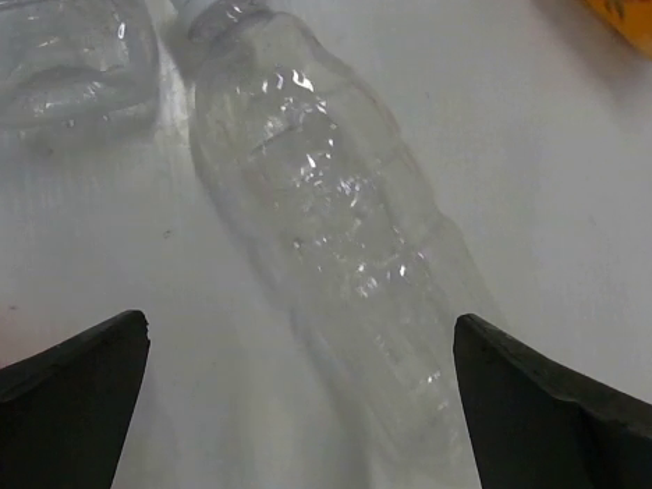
Does the TCP fall short of the bottle at (25, 18) after 0.05 m along its heading? Answer yes or no.
Answer: yes
The bottle at (25, 18), left of the hand or right of it?
Answer: left
